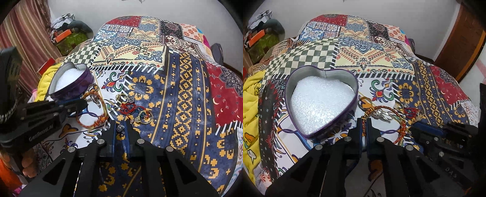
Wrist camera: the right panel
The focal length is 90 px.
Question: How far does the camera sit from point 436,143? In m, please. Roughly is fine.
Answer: About 0.08 m from the camera.

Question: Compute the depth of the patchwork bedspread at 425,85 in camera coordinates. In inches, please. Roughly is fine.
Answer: Roughly 7 in from the viewpoint.

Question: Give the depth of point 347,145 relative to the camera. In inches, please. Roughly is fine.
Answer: About 3 in.

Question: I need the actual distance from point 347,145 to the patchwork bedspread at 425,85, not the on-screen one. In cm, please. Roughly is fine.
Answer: Around 21 cm.

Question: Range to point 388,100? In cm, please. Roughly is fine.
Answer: About 16 cm from the camera.

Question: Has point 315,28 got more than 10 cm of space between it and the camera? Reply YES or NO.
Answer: YES

